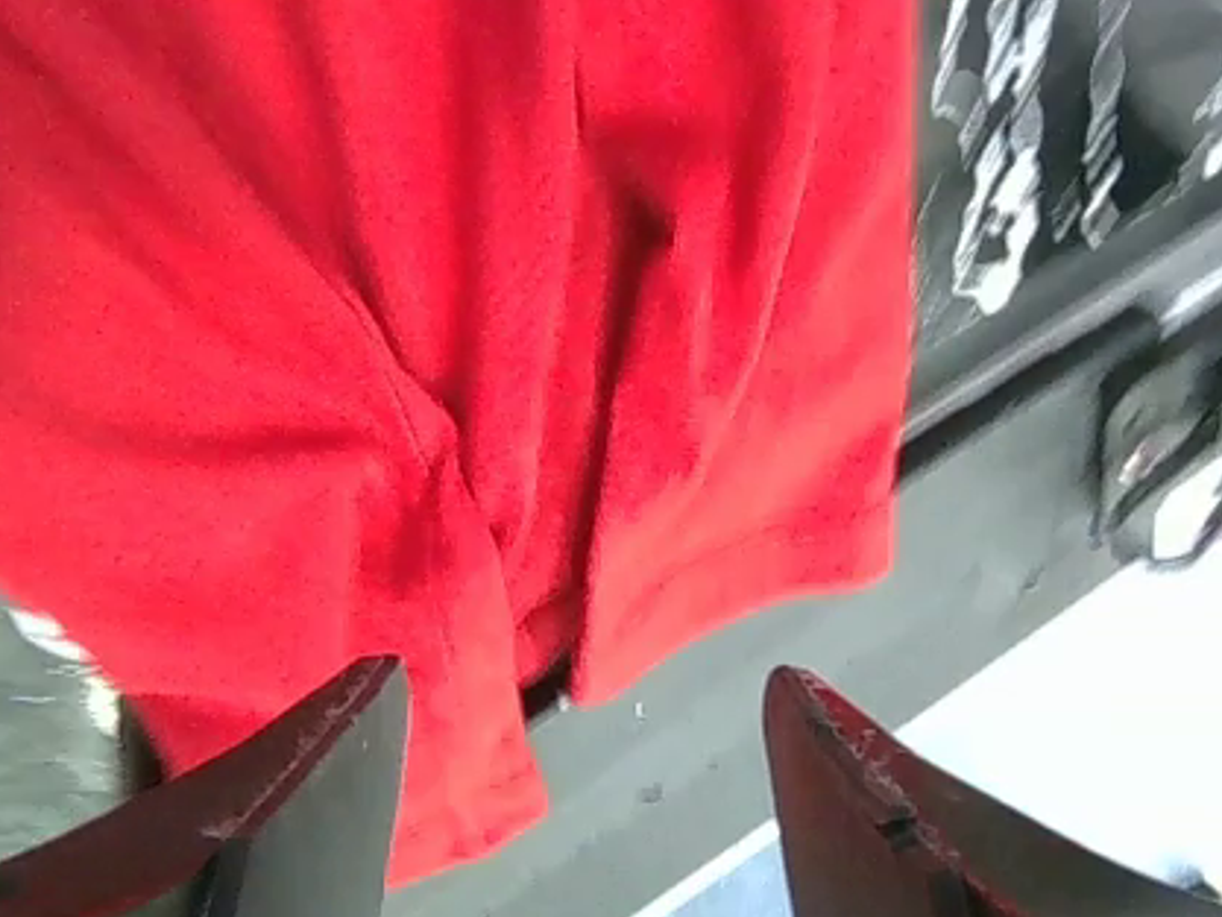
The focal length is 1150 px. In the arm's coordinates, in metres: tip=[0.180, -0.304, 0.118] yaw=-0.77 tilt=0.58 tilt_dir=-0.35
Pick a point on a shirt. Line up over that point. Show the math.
Shirt: pixel (332, 262)
Going straight down, the gripper lands at: (316, 357)
Gap right in the image ~ 0.006 m
Gap up in the image ~ 0.018 m
Image right, in the arm's axes = (cos(yaw), sin(yaw)) = (cos(-0.77), sin(-0.77)) = (0.718, -0.696)
Image up, in the arm's axes = (-sin(yaw), cos(yaw)) = (0.696, 0.718)
Move = gap right * image right + gap up * image up = 0.006 * (0.718, -0.696) + 0.018 * (0.696, 0.718) = (0.017, 0.009) m
New position = tip + move = (0.180, -0.304) + (0.017, 0.009) = (0.197, -0.295) m
Length of the move = sqrt(0.017**2 + 0.009**2) = 0.019 m
Lined up before the move (within 0.02 m)? 0.019 < 0.02, so yes
